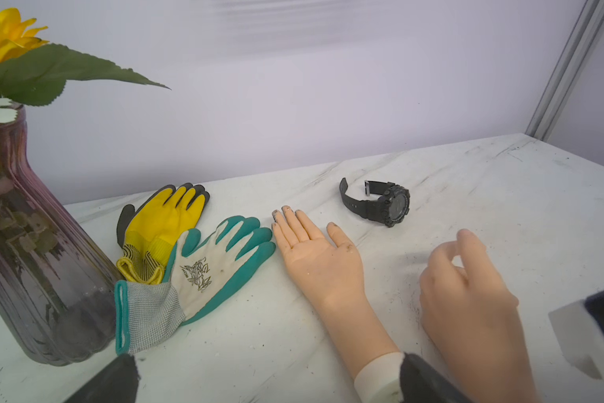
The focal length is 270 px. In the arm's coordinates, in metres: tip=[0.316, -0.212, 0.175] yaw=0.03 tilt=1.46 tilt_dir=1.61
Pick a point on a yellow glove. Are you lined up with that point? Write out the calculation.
Yellow glove: pixel (149, 229)
Going straight down, the gripper lands: below the image
Error right in the image ~ -0.190 m
Error up in the image ~ 0.272 m
Image right, in the arm's axes = (cos(yaw), sin(yaw)) = (cos(0.03), sin(0.03)) = (1.000, 0.030)
Image up, in the arm's axes = (-sin(yaw), cos(yaw)) = (-0.030, 1.000)
Move = error right * image right + error up * image up = -0.190 * (1.000, 0.030) + 0.272 * (-0.030, 1.000) = (-0.198, 0.266) m
Target = tip + move = (0.316, -0.212) + (-0.198, 0.266) = (0.118, 0.054) m
Distance to move = sqrt((-0.198)**2 + 0.266**2) = 0.332 m
Lined up (within 0.02 m)? 0.332 >= 0.02, so no
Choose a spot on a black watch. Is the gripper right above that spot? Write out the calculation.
Black watch: pixel (386, 210)
Going straight down, the gripper lands: below the image
Error right in the image ~ 0.152 m
Error up in the image ~ 0.259 m
Image right, in the arm's axes = (cos(yaw), sin(yaw)) = (cos(0.03), sin(0.03)) = (1.000, 0.030)
Image up, in the arm's axes = (-sin(yaw), cos(yaw)) = (-0.030, 1.000)
Move = error right * image right + error up * image up = 0.152 * (1.000, 0.030) + 0.259 * (-0.030, 1.000) = (0.144, 0.264) m
Target = tip + move = (0.316, -0.212) + (0.144, 0.264) = (0.460, 0.052) m
Distance to move = sqrt(0.144**2 + 0.264**2) = 0.301 m
Lined up (within 0.02 m)? 0.301 >= 0.02, so no
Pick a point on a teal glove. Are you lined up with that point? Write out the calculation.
Teal glove: pixel (210, 267)
Going straight down, the gripper lands: below the image
Error right in the image ~ -0.083 m
Error up in the image ~ 0.193 m
Image right, in the arm's axes = (cos(yaw), sin(yaw)) = (cos(0.03), sin(0.03)) = (1.000, 0.030)
Image up, in the arm's axes = (-sin(yaw), cos(yaw)) = (-0.030, 1.000)
Move = error right * image right + error up * image up = -0.083 * (1.000, 0.030) + 0.193 * (-0.030, 1.000) = (-0.089, 0.191) m
Target = tip + move = (0.316, -0.212) + (-0.089, 0.191) = (0.227, -0.021) m
Distance to move = sqrt((-0.089)**2 + 0.191**2) = 0.211 m
Lined up (within 0.02 m)? 0.211 >= 0.02, so no
